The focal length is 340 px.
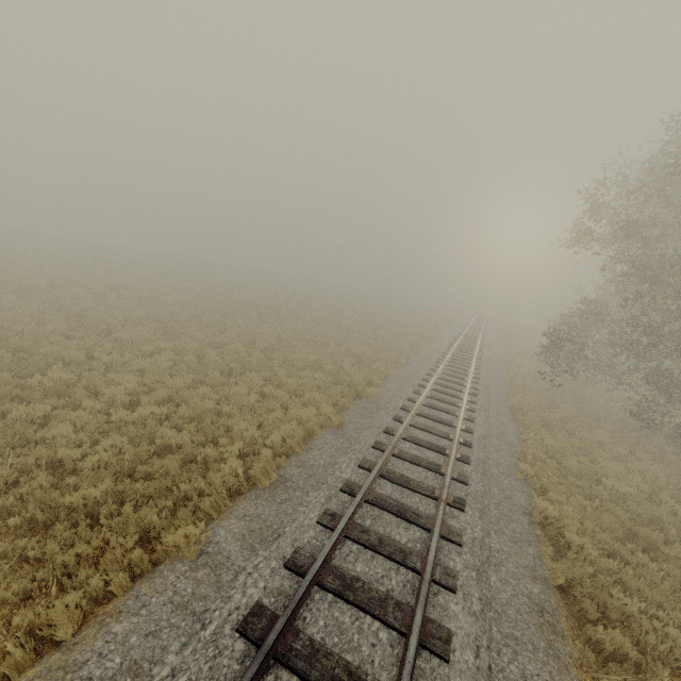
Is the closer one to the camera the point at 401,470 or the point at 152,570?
the point at 152,570

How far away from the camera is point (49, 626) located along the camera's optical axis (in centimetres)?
444

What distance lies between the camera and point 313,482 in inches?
296

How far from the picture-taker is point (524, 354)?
2945cm

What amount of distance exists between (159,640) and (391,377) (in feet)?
42.8

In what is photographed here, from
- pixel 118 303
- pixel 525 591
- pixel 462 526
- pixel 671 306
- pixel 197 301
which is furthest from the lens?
pixel 197 301

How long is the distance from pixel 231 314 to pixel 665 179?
22.3m

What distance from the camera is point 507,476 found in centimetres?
937

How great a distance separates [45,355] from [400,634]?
536 inches

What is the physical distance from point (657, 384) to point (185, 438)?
18.2 m

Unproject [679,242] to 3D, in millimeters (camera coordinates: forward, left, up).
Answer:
(13750, -13686, 3975)

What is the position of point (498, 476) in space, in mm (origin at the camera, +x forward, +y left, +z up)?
(9281, -4307, -3698)

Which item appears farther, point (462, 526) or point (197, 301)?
point (197, 301)

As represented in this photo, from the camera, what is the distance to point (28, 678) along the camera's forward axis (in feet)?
12.1

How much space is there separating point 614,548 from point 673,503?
286 centimetres

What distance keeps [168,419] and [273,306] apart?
2073cm

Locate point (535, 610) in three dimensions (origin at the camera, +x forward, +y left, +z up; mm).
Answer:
(5531, -3172, -4382)

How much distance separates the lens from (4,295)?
16875 millimetres

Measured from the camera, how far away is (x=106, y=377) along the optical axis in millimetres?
11023

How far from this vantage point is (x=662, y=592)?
6.66 m

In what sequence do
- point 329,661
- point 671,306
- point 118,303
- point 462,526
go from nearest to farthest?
point 329,661 → point 462,526 → point 671,306 → point 118,303

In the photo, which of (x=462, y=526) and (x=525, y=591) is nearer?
(x=525, y=591)
